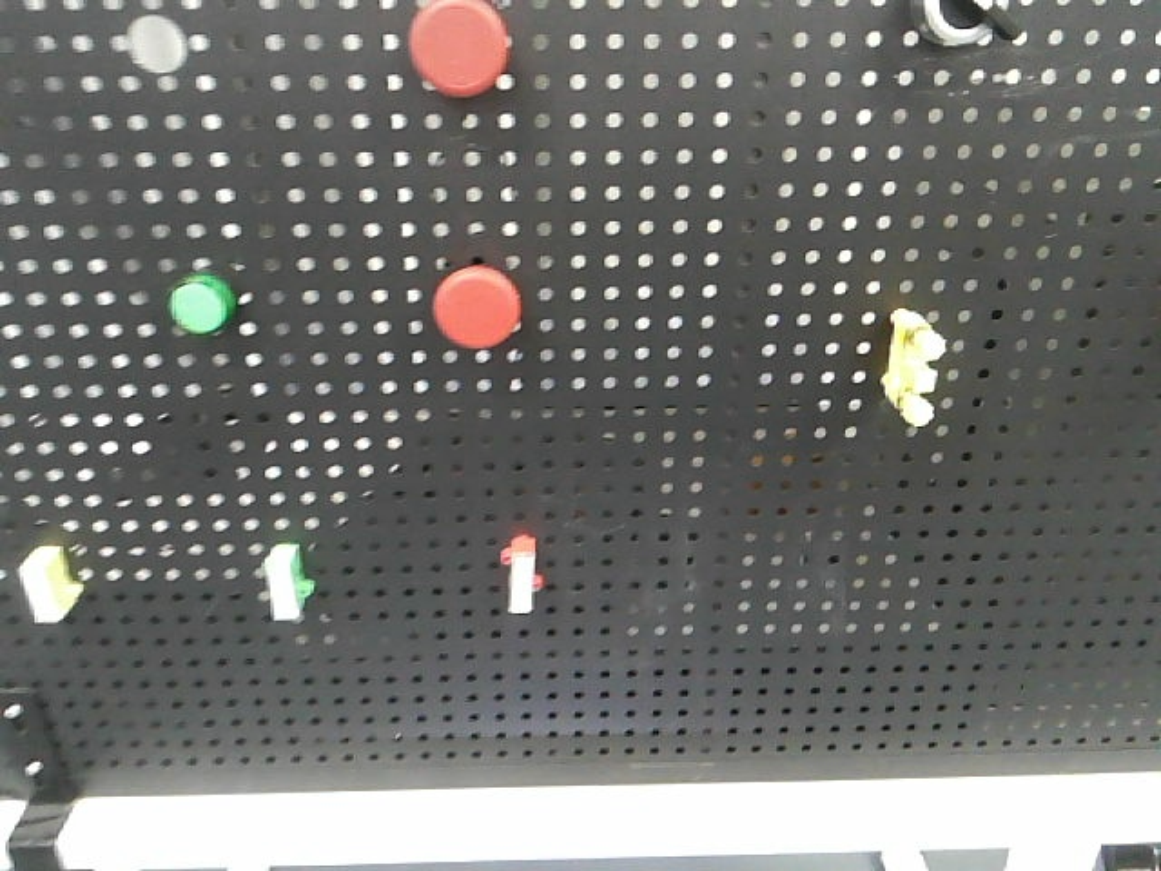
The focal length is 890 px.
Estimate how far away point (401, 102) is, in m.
0.386
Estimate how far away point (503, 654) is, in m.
0.522
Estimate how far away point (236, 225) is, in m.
0.408
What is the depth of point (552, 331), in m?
0.436
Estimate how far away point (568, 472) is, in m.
0.472
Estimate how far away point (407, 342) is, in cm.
43.3
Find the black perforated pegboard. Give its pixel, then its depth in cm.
(396, 394), 44.6 cm
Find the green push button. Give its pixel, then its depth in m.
(205, 303), 0.411 m
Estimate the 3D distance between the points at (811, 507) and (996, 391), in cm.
11.1
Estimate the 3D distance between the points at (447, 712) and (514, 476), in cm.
16.9
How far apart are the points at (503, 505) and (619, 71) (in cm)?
22.3
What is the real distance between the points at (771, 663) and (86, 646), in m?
0.400
